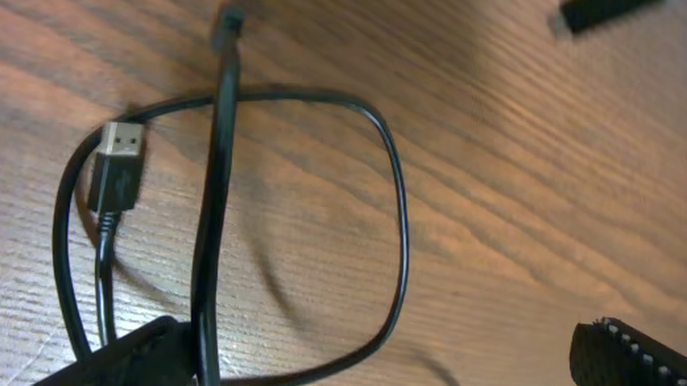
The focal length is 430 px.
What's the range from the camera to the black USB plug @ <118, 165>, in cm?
Its depth is about 15.9 centimeters.
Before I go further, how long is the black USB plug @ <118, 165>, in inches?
Estimated 1.3 inches.
